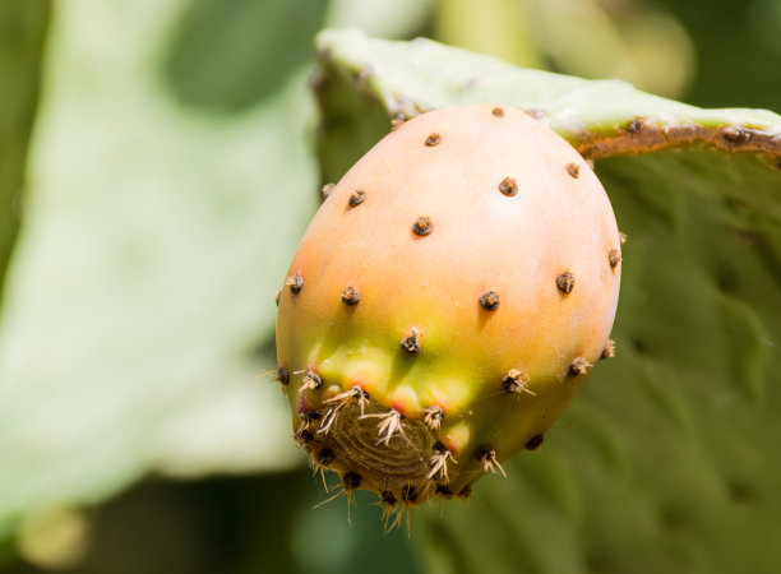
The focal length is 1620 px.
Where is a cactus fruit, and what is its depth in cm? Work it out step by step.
Location: (446, 304)
Opposite edges: (346, 491), (541, 128)
Size in pixels = sqrt((541 - 346)**2 + (491 - 128)**2) = 412 px
Physical size ~ 6.3 cm
Depth = focal length * physical size / size in pixels = 1620 * 6.3 / 412 = 24.8 cm
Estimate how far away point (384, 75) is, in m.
0.315
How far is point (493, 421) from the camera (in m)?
0.247
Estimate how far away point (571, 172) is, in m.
0.260
